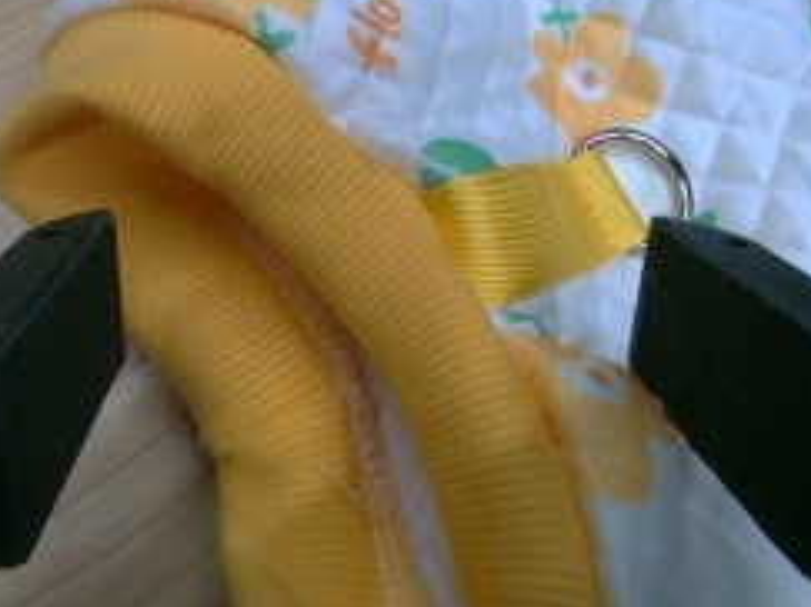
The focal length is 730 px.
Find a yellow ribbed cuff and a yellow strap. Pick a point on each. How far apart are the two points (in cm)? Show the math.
Yellow ribbed cuff: at (302, 301), depth ≈ 11.2 cm
Yellow strap: at (525, 218), depth ≈ 10.8 cm
Offset in the image plane ≈ 3.6 cm
Depth offset = 11.2 − 10.8 = 0.4 cm
Straight-line distance = √(offset in the image plane² + depth offset²) = √(3.6² + 0.4²) = 3.6 cm
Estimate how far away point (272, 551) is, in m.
0.096
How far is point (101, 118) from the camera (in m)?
0.109
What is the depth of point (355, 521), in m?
0.098
